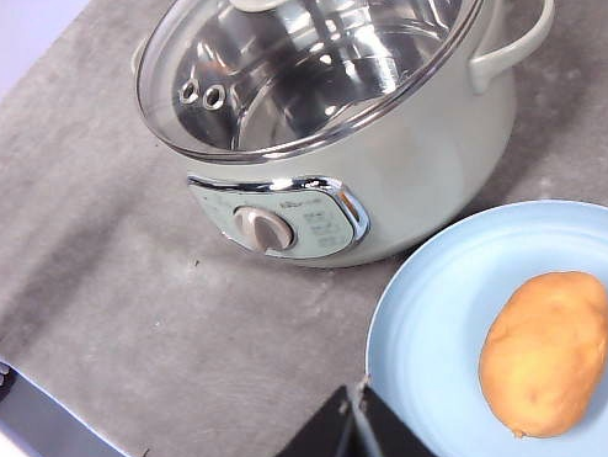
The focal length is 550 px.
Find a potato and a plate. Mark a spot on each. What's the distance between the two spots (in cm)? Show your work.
Potato: at (547, 352), depth ≈ 28.1 cm
Plate: at (443, 331), depth ≈ 36.6 cm
Gap across the image ≈ 3.8 cm
Depth gap = 36.6 − 28.1 = 8.5 cm
Straight-line distance = √(gap across the image² + depth gap²) = √(3.8² + 8.5²) = 9.3 cm
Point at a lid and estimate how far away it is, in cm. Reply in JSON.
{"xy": [308, 67], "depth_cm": 46.7}
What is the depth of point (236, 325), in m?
0.430
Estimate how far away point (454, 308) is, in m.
0.371
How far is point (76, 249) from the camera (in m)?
0.540
